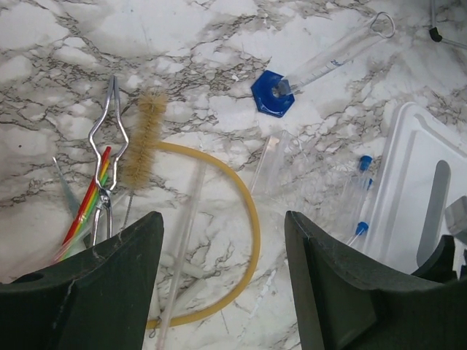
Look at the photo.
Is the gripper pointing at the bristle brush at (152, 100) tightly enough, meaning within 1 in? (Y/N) N
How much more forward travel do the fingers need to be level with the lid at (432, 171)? 23.0 cm
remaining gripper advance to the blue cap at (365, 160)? 20.9 cm
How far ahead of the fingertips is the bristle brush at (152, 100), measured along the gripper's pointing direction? 16.2 cm
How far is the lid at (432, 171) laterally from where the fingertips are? right 29.9 cm
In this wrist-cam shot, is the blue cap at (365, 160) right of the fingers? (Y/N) Y
